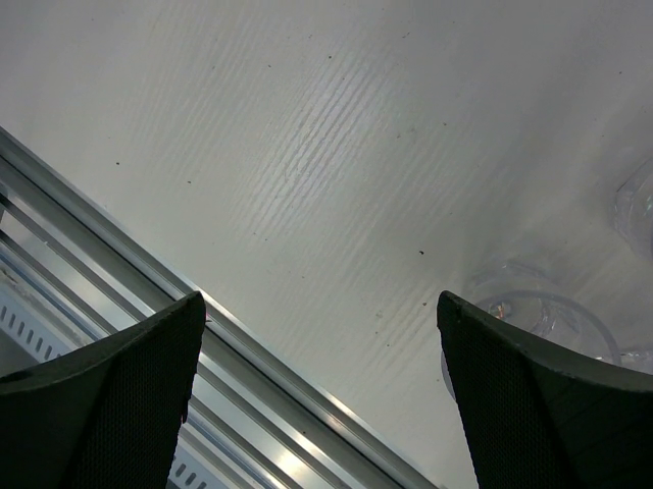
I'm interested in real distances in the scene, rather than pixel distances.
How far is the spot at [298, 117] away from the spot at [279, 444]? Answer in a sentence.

As the crow flies, the spot at [298, 117] to the spot at [279, 444] is 9 in.

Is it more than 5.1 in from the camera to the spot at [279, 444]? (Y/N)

Y

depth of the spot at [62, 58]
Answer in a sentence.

The camera sees the spot at [62, 58] at a depth of 11 in.

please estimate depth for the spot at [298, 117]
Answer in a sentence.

The camera's distance to the spot at [298, 117] comes out to 9 in.

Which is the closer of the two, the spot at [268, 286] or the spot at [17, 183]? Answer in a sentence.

Looking at the spot at [268, 286] and the spot at [17, 183], the camera sits closer to the spot at [268, 286].

